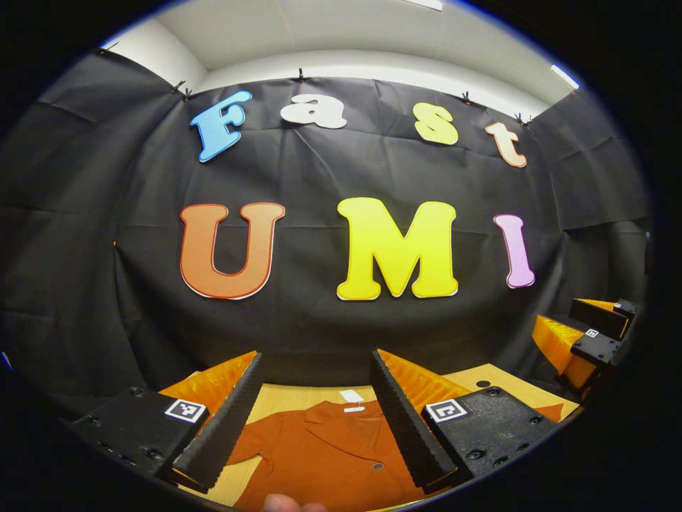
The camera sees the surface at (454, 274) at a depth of 0.64 meters.
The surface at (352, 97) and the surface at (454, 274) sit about 0.87 meters from each other.
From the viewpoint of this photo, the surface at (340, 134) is 0.69 meters away.
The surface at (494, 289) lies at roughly 0.65 meters from the camera.
